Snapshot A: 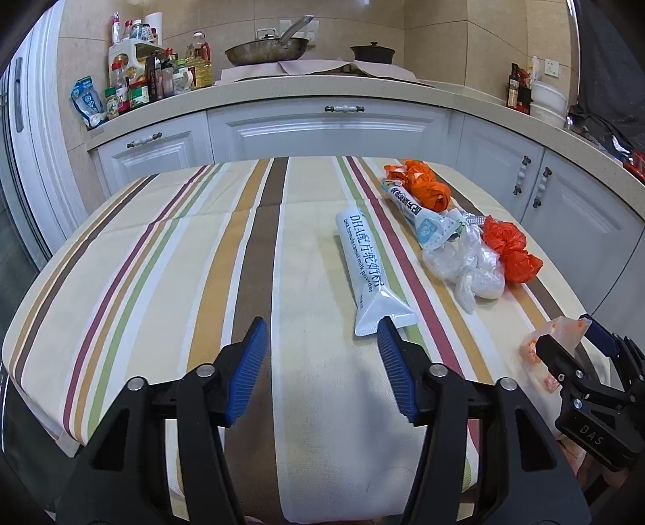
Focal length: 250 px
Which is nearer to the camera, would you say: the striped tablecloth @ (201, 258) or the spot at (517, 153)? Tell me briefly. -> the striped tablecloth @ (201, 258)
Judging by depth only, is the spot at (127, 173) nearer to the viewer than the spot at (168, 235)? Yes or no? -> No.
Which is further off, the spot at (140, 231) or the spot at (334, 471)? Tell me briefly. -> The spot at (140, 231) is deeper.
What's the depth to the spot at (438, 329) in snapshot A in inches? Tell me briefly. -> It's 6.7 inches away.
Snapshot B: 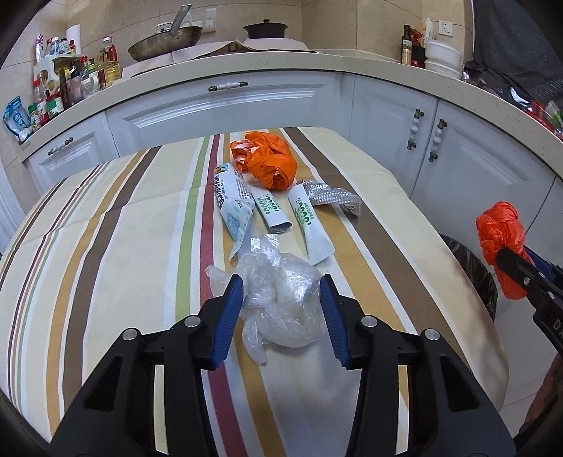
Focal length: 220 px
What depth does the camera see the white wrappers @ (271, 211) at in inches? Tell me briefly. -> 7.7 inches from the camera.
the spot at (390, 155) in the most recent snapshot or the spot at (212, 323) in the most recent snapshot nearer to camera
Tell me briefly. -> The spot at (212, 323) in the most recent snapshot is closest.
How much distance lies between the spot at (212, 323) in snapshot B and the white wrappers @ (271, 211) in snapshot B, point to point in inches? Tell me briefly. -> That's roughly 5.2 inches.
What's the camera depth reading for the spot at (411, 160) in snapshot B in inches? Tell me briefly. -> The depth is 20.3 inches.
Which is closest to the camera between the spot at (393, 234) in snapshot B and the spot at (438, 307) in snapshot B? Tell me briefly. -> It looks like the spot at (438, 307) in snapshot B is nearer.
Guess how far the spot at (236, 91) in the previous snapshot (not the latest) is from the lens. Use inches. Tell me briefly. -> That's 20.3 inches.
